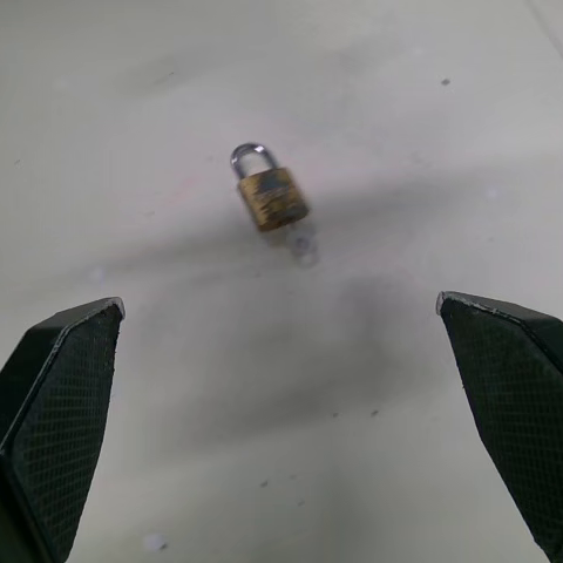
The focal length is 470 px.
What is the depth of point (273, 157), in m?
0.206
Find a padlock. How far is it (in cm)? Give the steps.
Pixel: (273, 198)
Endpoints: (243, 196), (289, 173)
Apparent size = sqrt((289 - 243)^2 + (196 - 173)^2) = 51 px
Physical size ≈ 2.2 cm
Distance from the camera = focal length * physical size / apparent size = 470 * 2.2 / 51 = 20.3 cm
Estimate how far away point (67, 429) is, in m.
0.071
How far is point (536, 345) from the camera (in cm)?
7.0
